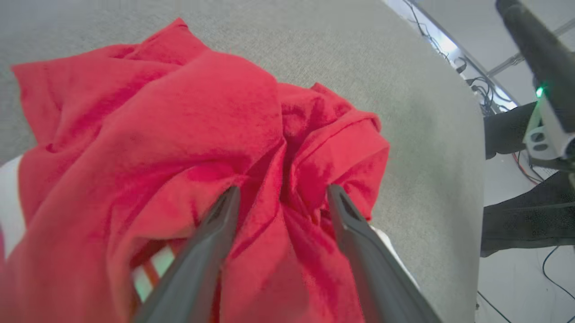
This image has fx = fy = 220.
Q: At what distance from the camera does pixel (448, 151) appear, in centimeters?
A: 28 cm from the camera.
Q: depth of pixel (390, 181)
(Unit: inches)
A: Roughly 9 in from the viewpoint.
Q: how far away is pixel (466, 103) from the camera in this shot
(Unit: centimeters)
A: 35 cm or so.
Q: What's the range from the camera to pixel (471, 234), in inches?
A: Approximately 10 in.
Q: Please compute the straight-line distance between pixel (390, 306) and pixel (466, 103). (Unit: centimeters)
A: 42 cm
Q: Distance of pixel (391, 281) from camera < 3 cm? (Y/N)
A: N
